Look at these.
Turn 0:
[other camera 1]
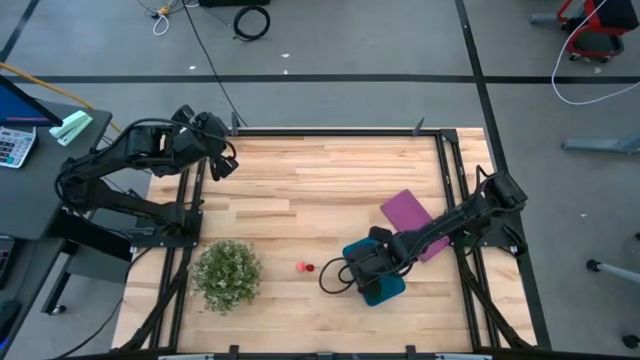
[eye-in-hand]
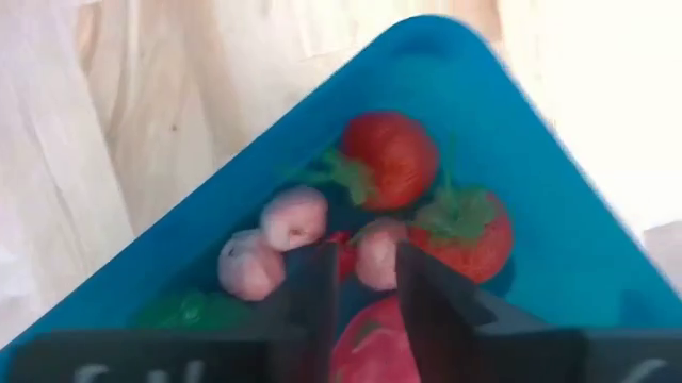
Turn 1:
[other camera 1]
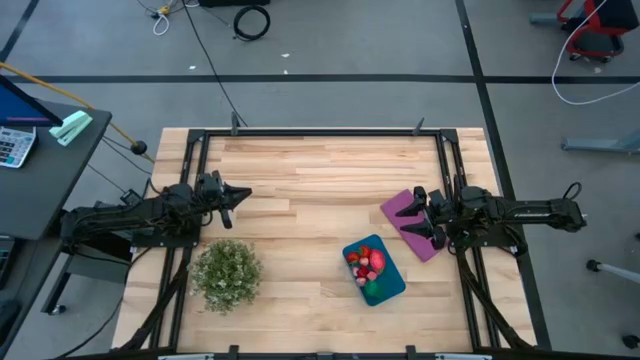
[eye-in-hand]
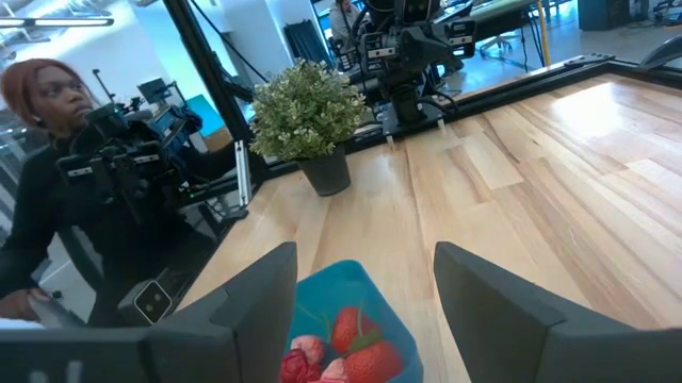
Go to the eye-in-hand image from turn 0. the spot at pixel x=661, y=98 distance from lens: 16cm.
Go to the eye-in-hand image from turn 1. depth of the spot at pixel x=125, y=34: 421cm.
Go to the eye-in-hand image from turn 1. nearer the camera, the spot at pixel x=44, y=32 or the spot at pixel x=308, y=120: The spot at pixel x=308, y=120.
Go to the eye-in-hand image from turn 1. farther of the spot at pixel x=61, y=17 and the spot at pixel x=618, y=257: The spot at pixel x=61, y=17.
